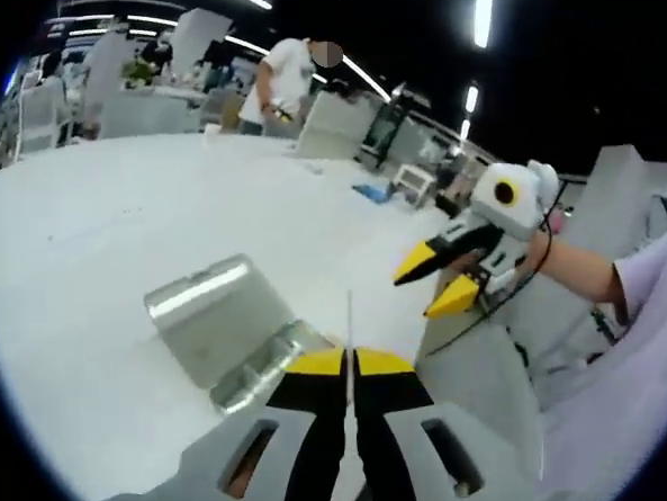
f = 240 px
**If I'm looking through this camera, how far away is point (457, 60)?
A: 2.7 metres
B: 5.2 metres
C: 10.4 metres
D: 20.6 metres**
A

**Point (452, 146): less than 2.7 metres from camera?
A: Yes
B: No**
B

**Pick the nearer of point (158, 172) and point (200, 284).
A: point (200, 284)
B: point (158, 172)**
A

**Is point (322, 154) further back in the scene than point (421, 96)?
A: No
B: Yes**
A

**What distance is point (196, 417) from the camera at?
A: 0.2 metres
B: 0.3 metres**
A

